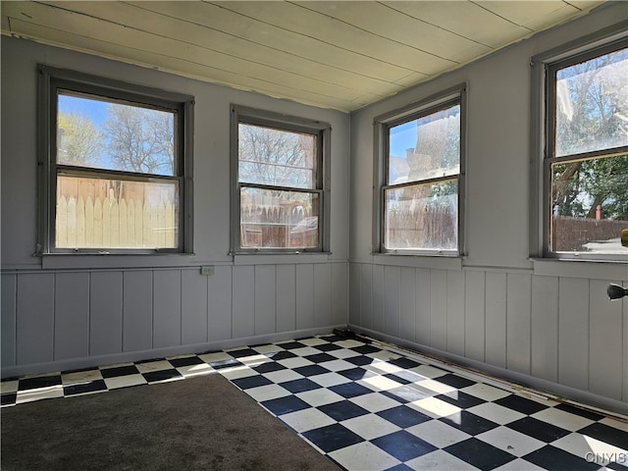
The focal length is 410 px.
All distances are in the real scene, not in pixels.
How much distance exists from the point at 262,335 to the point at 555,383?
8.55 feet

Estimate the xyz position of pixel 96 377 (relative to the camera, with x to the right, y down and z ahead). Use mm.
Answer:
(-1662, 1085, 3150)

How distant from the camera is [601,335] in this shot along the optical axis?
8.59 feet

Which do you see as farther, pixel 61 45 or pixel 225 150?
pixel 225 150

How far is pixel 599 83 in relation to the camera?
2.72 m

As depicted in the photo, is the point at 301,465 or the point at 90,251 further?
the point at 90,251

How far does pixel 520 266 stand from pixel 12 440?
3357 millimetres

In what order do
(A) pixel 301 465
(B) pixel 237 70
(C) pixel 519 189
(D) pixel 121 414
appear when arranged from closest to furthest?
(A) pixel 301 465 → (D) pixel 121 414 → (C) pixel 519 189 → (B) pixel 237 70

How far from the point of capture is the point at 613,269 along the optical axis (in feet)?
8.35

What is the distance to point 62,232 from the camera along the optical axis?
3.32 metres

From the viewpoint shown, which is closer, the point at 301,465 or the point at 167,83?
the point at 301,465

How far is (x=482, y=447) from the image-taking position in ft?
7.02

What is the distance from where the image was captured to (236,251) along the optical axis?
4113 millimetres

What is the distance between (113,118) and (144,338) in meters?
1.93

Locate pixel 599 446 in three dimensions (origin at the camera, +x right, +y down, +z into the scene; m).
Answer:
(1.48, 1.10, 2.14)

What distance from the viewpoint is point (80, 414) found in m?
2.47

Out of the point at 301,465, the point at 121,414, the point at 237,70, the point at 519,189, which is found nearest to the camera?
the point at 301,465

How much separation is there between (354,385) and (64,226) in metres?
2.62

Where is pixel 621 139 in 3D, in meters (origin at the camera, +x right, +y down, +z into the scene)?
(1.94, -0.60, 2.60)

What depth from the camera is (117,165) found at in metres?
3.55

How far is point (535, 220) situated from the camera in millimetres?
2988

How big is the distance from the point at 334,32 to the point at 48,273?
284 centimetres

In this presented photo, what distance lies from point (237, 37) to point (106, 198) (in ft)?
5.66
